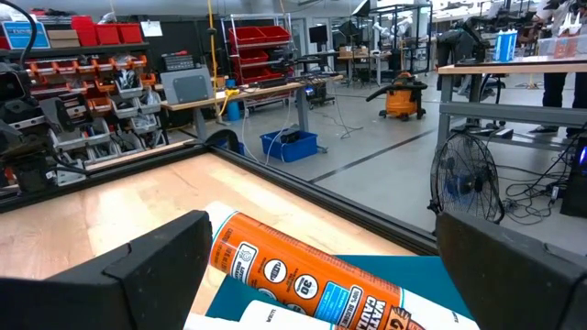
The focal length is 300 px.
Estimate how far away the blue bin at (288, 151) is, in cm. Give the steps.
Actual span ≈ 55.4 cm
Opposite edges: (262, 146), (316, 146)
Apparent span = 316 − 262 = 54 px
Distance = focal length × actual span / apparent span = 300 × 55.4 / 54 = 307.8 cm
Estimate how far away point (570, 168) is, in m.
1.85
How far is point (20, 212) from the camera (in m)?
0.55
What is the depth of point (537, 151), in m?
2.54
